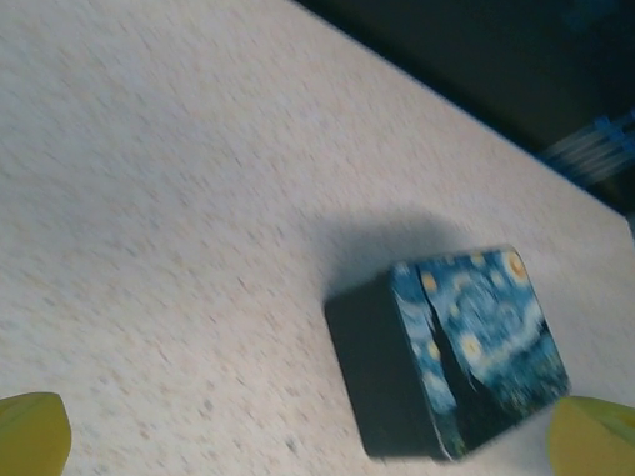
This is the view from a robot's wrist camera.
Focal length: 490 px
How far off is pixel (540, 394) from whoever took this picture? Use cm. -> The camera is 37.2 centimetres from pixel (540, 394).
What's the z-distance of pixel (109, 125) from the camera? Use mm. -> Approximately 325 millimetres.
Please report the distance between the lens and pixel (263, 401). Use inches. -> I'd say 12.5 inches.
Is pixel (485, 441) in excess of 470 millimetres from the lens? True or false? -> false
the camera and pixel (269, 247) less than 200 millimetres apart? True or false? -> false
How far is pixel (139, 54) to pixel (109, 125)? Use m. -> About 0.073 metres.
